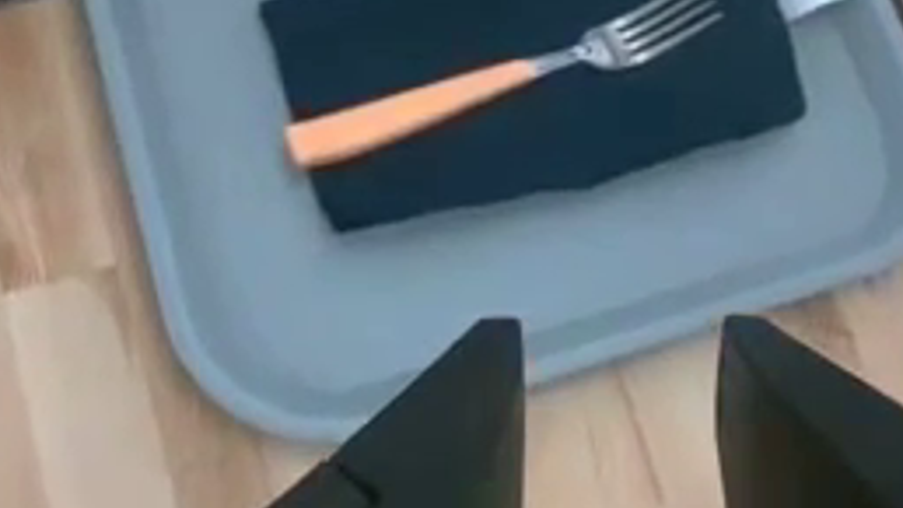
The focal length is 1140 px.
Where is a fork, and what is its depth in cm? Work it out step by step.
Location: (635, 36)
Opposite edges: (295, 158), (716, 4)
Span in pixels = √((716 - 295)² + (158 - 4)²) = 448 px
Real span ≈ 20.6 cm
Depth = focal length · real span / span in pixels = 1140 · 20.6 / 448 = 52.4 cm
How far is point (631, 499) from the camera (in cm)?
46.4
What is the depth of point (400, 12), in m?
0.505
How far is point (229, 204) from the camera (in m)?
0.466
